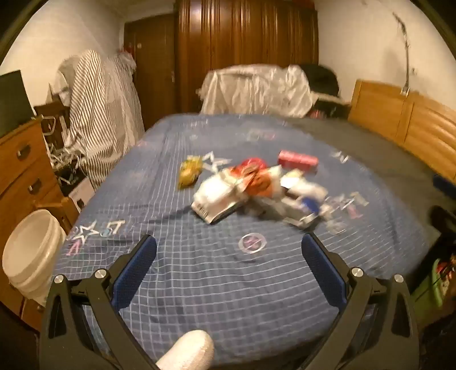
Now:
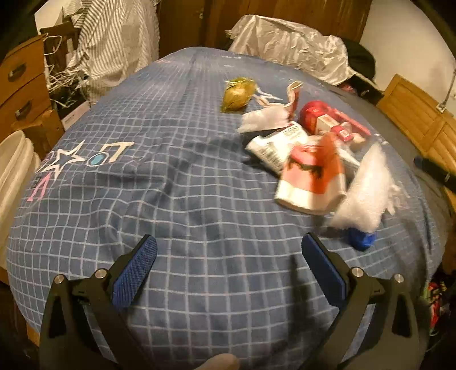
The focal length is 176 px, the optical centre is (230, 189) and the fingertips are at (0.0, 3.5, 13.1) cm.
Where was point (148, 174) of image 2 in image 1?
[131, 238]
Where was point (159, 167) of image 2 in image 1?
[136, 234]
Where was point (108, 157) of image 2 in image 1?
[112, 231]
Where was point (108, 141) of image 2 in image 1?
[110, 221]
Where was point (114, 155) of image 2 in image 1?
[115, 229]
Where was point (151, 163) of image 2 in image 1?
[134, 233]
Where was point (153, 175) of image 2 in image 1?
[134, 238]
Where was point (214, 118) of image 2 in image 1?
[172, 197]
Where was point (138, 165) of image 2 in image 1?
[127, 234]
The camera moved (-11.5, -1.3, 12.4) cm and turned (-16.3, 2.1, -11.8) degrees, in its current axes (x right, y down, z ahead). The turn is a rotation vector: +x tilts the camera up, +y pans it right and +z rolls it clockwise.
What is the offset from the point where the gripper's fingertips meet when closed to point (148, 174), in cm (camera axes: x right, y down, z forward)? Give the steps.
Match in image 1: (131, 238)
Lens distortion: too large to triangulate
Depth ≈ 15.0 cm
Right of the camera ≈ -7.6 cm
Down from the camera ≈ -1.4 cm
Offset = (right, down, depth) - fingertips = (-7.6, -1.4, 15.0) - (0.0, 3.5, 13.1) = (-7.6, -4.9, 1.9) cm
Would the fingertips close on that exact spot? no
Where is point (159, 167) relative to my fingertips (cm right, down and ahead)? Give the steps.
Match in image 1: (136, 234)
Lens distortion: too large to triangulate
Depth ≈ 16.2 cm
Right of the camera ≈ -6.9 cm
Down from the camera ≈ -2.2 cm
Offset = (right, down, depth) - fingertips = (-6.9, -2.2, 16.2) - (0.0, 3.5, 13.1) = (-6.9, -5.7, 3.1) cm
Would the fingertips close on that exact spot? no
